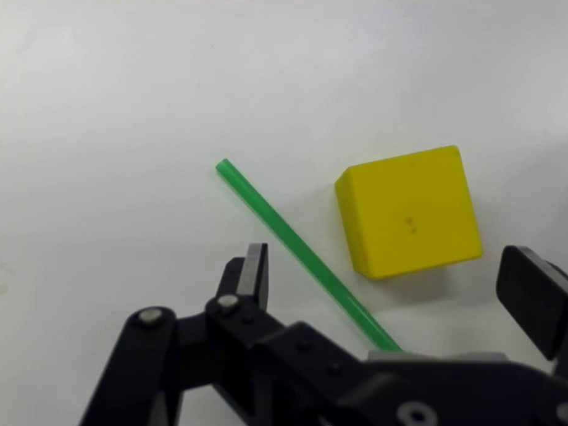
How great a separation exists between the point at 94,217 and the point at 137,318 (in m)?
0.155

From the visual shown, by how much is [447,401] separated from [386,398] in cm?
1.7

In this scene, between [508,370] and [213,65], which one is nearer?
[508,370]

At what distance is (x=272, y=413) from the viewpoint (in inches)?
3.96

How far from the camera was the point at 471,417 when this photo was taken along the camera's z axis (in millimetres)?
83

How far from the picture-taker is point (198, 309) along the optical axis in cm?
24.2

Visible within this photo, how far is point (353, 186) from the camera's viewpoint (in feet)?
0.637

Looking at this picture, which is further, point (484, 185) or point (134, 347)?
point (484, 185)

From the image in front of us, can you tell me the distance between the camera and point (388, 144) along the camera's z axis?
0.244m

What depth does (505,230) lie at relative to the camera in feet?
0.786

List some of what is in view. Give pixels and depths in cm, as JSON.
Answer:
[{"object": "green stick", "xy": [310, 260], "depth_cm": 24.0}, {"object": "yellow block", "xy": [414, 213], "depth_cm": 19.1}]

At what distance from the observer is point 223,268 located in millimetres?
243

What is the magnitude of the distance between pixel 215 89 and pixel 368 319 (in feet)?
0.486

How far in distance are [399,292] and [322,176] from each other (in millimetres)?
75

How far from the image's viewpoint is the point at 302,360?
90mm

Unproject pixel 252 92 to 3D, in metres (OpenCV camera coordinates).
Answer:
(-0.017, -0.065, 0.248)

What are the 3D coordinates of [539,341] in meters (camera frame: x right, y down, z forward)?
(0.079, 0.040, 0.136)
